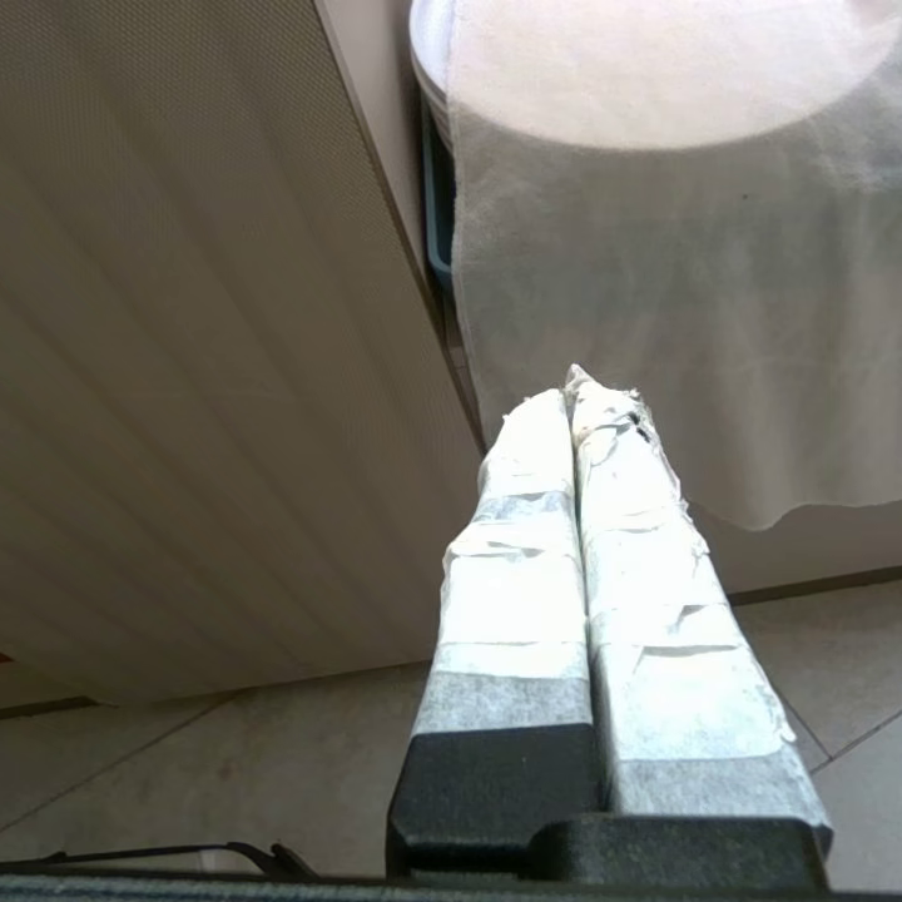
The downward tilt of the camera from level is 53 deg.
